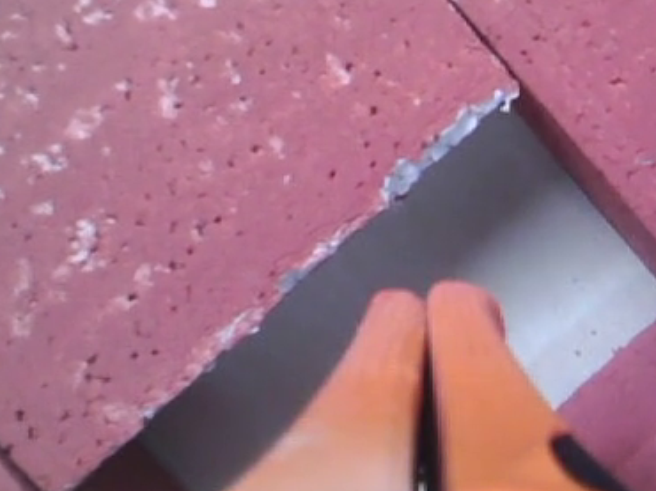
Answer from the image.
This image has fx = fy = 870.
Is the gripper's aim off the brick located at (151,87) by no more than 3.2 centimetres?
no
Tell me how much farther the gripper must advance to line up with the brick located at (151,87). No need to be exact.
Something like 0.06 metres.
